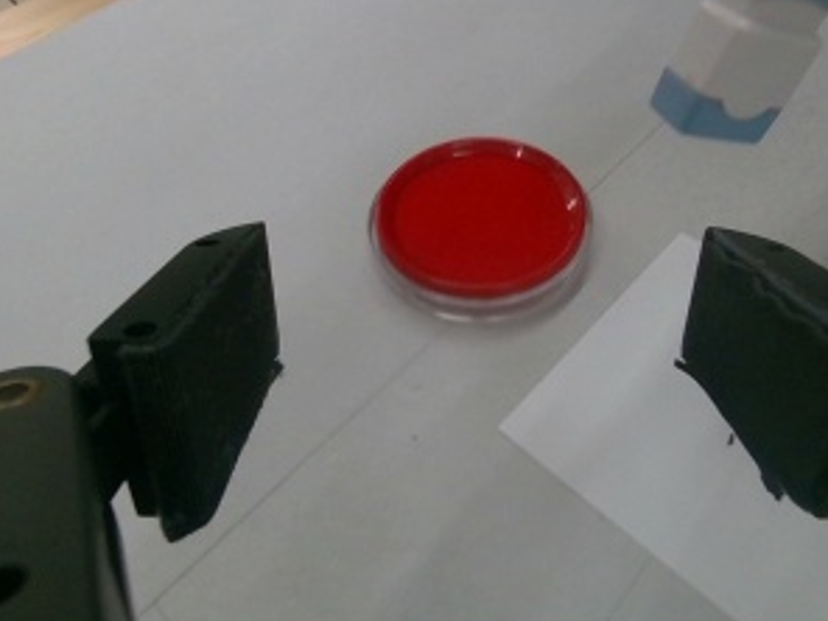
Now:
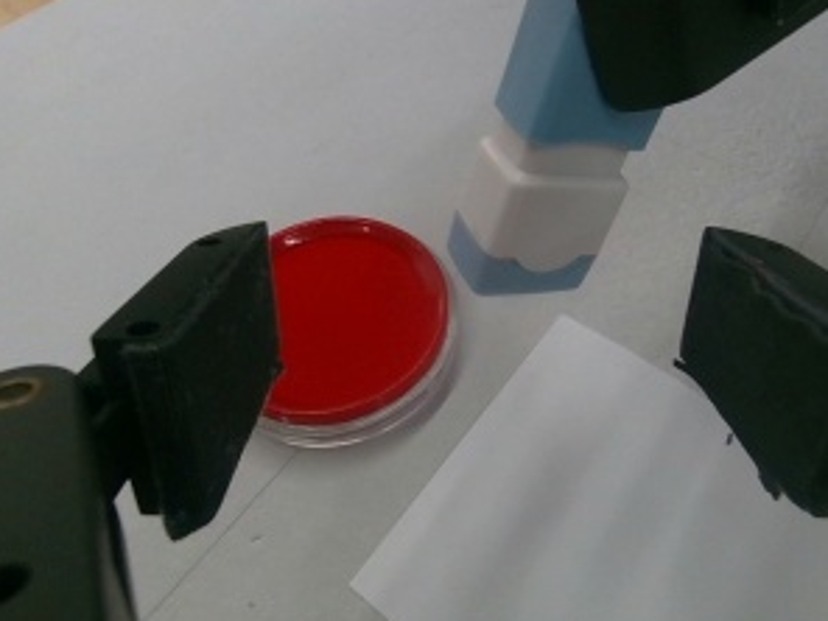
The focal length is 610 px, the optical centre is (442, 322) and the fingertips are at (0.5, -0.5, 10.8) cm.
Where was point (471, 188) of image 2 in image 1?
[686, 42]
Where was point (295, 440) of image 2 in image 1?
[444, 312]
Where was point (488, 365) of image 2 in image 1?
[617, 266]
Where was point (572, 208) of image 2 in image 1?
[774, 58]
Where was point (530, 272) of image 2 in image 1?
[728, 117]
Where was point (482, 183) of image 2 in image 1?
[700, 34]
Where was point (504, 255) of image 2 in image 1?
[715, 95]
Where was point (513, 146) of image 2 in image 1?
out of view
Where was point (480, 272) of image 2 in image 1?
[687, 114]
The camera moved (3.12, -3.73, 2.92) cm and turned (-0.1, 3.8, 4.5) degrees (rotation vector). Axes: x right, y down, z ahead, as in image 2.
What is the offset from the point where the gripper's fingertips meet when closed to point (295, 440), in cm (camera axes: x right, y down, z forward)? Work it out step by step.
Match in image 1: (444, 312)
Lens distortion: small
Corrected for the turn = (444, 312) rotated by (0.1, -3.8, -4.5) degrees = (403, 312)
Disparity in y = 312 - 440 = -128 px
Pixels from centre = 312 - 322 = -10 px
Depth = (focal length * move down - pixels from centre * move ahead) / disparity = (610 * (-3.73) - (-10) * 2.92) / (-128) = (-2275.3 - (-29.2)) / (-128) = -2246.1 / (-128) = 17.5 cm
Right of the camera = (x - centre x) * depth / focal length = (295 - 442) * 17.5 / 610 = -4.2 cm
Down from the camera = (y - centre y) * depth / focal length = (440 - 322) * 17.5 / 610 = 3.4 cm
Offset = (right, down, depth) - fingertips = (-4.2, 3.4, 17.5) - (0.5, -0.5, 10.8) = (-4.7, 3.9, 6.7) cm
Would the fingertips close on that exact spot? no
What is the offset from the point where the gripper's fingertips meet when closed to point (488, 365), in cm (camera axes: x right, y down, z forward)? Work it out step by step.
Match in image 1: (617, 266)
Lens distortion: small
Corrected for the turn = (617, 266) rotated by (0.1, -3.8, -4.5) degrees = (569, 254)
Disparity in y = 254 - 365 = -111 px
Pixels from centre = 254 - 322 = -68 px
Depth = (focal length * move down - pixels from centre * move ahead) / disparity = (610 * (-3.73) - (-68) * 2.92) / (-111) = (-2275.3 - (-198.56)) / (-111) = -2076.74 / (-111) = 18.7 cm
Right of the camera = (x - centre x) * depth / focal length = (488 - 442) * 18.7 / 610 = 1.4 cm
Down from the camera = (y - centre y) * depth / focal length = (365 - 322) * 18.7 / 610 = 1.3 cm
Offset = (right, down, depth) - fingertips = (1.4, 1.3, 18.7) - (0.5, -0.5, 10.8) = (0.9, 1.8, 7.9) cm
Would the fingertips close on that exact spot? no
